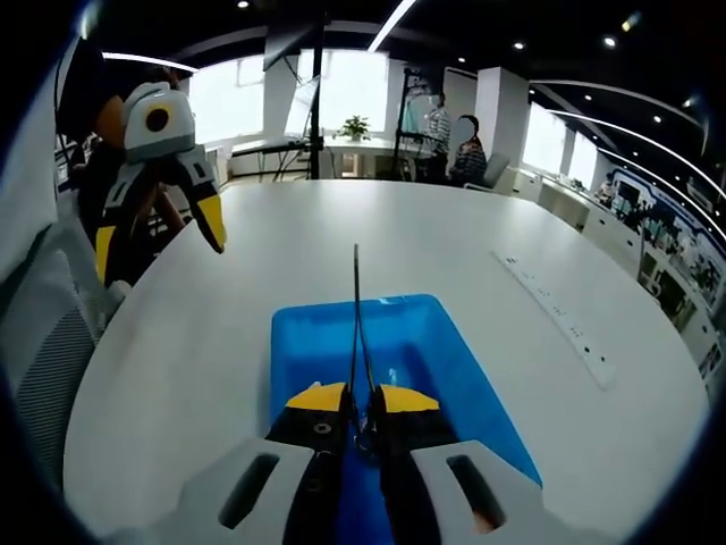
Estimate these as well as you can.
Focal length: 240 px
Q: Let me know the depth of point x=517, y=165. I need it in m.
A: Approximately 3.381 m.
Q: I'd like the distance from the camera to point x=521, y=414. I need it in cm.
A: Approximately 14.1 cm.
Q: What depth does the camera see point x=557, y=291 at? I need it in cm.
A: Approximately 28.8 cm.
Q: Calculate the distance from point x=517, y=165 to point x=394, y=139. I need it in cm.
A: Approximately 234.3 cm.
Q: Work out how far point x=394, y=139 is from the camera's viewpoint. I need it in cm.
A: Approximately 371.8 cm.
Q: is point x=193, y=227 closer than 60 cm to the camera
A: Yes.
